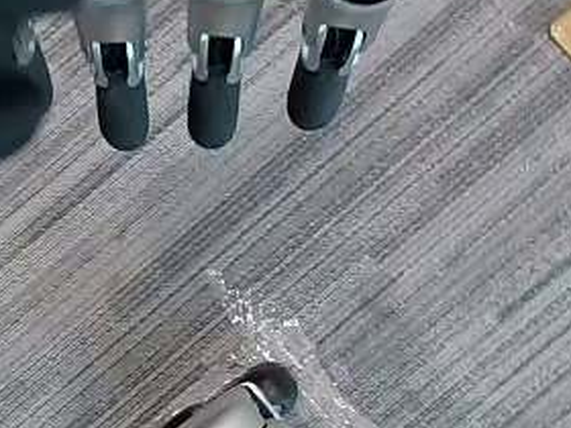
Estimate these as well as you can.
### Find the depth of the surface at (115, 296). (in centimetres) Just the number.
63.7

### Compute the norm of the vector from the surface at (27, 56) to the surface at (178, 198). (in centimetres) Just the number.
60.6

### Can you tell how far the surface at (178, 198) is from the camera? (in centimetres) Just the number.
66.8

